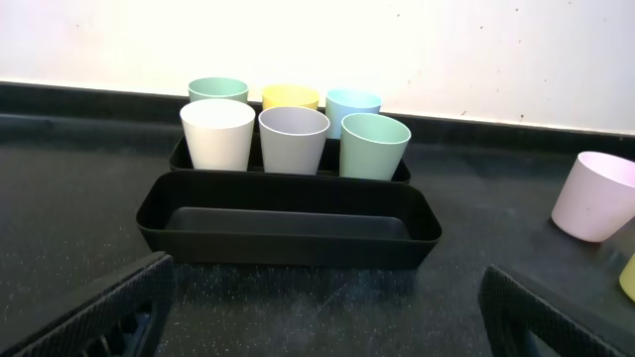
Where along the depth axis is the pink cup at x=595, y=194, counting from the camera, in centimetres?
Looks like 33.6 cm.
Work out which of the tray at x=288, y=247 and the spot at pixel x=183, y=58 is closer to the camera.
The tray at x=288, y=247 is nearer.
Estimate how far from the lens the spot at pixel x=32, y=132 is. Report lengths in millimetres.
432 mm from the camera.
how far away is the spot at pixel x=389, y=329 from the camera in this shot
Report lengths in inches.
That's 9.7 in.
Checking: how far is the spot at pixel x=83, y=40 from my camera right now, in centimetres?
About 42.1 cm.
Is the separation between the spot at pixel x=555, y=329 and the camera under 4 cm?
No
